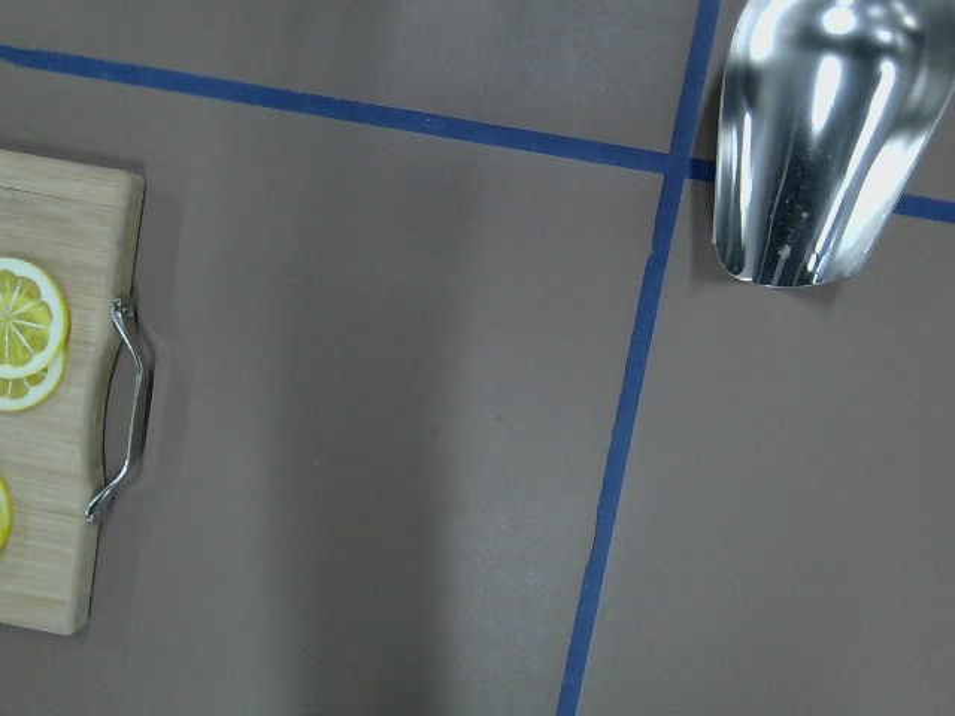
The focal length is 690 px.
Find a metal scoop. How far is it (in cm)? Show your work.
Location: (837, 85)
Endpoints: (719, 136), (923, 145)
Apparent size = √((923 − 719)² + (145 − 136)²) = 204 px
Real size ≈ 8.9 cm
Depth = focal length × real size ÷ apparent size = 690 × 8.9 ÷ 204 = 30.1 cm
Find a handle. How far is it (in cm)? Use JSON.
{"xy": [124, 312], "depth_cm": 33.9}
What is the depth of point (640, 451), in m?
0.342
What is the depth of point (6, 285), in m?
0.328
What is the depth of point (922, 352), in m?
0.331
